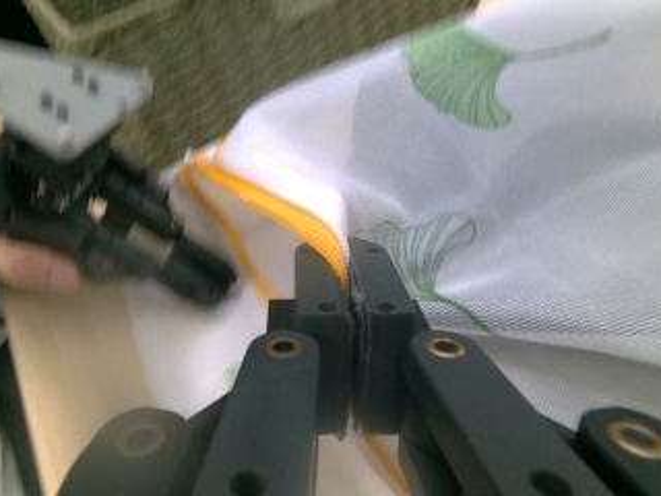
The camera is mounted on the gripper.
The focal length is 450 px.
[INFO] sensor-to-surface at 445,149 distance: 6in
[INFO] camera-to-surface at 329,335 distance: 3in
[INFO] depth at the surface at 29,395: 9in
